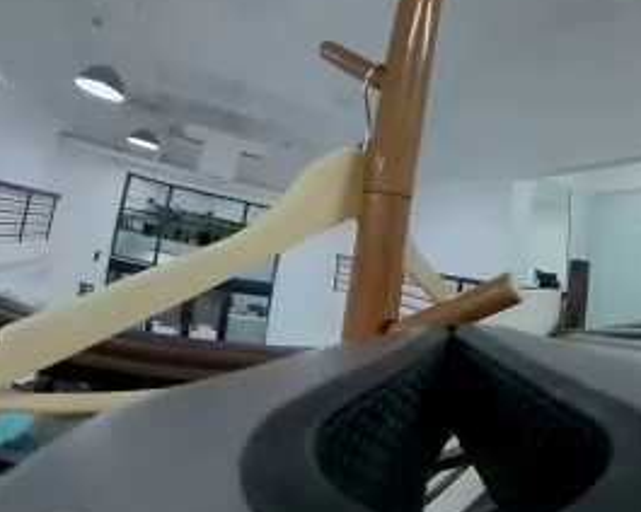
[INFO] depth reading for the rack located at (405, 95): 0.22 m
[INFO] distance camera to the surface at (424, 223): 5.32 m
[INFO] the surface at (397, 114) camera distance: 0.22 m
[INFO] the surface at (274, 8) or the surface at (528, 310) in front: The surface at (528, 310)
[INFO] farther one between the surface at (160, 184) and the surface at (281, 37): The surface at (160, 184)
